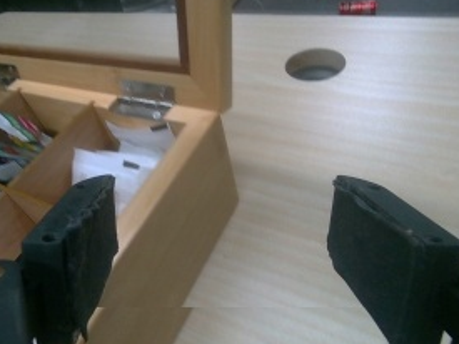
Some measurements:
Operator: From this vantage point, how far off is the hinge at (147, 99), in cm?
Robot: 20.2 centimeters
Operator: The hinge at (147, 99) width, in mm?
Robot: 19 millimeters
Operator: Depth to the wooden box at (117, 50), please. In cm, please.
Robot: 21.0 centimeters
